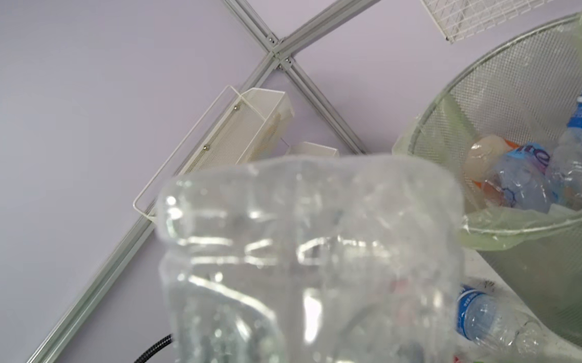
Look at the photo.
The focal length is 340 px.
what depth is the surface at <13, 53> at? 60.5 cm
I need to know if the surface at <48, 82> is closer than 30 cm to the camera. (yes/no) no
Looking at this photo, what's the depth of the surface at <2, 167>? 59.2 cm
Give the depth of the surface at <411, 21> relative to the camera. 62.8 cm
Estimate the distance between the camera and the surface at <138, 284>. 67.6 cm
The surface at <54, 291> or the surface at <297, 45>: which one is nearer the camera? the surface at <54, 291>
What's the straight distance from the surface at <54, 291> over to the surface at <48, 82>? 34.0 cm
